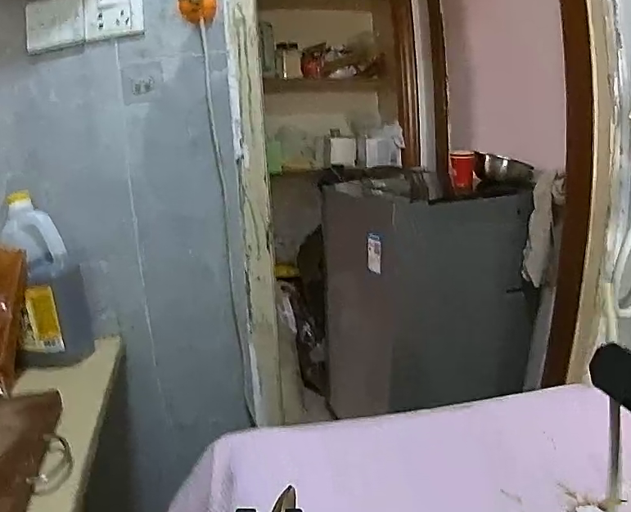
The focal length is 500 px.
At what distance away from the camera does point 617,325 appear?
3.136 feet

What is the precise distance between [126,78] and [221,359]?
0.468m

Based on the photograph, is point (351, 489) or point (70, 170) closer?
point (351, 489)

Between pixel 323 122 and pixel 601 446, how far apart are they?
186.2 cm

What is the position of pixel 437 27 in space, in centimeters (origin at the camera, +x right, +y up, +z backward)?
(48.6, 93.5, -182.8)

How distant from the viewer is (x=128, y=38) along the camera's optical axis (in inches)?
25.69

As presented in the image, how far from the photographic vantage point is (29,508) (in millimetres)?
347

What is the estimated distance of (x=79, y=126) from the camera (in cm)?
66.2

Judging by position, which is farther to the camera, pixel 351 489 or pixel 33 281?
pixel 33 281

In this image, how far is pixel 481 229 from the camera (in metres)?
1.279

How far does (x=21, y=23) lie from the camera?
0.601 meters

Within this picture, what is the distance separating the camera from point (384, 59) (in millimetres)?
2083

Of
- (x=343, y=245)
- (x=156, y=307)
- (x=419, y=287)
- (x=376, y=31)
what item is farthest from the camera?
(x=376, y=31)

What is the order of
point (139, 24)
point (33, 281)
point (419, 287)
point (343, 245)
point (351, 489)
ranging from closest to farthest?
point (351, 489) < point (33, 281) < point (139, 24) < point (419, 287) < point (343, 245)

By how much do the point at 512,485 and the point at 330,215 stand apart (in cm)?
122.5

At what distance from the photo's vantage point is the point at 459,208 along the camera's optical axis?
4.096 feet

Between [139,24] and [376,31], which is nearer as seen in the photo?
[139,24]

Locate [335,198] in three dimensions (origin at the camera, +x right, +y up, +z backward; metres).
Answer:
(0.062, 0.175, -1.517)

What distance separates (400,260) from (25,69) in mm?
912

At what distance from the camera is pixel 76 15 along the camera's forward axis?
0.618 meters

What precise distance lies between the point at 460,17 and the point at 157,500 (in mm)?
1801

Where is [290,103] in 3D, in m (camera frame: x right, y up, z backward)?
(-0.090, 0.653, -2.073)

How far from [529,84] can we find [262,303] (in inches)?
43.26
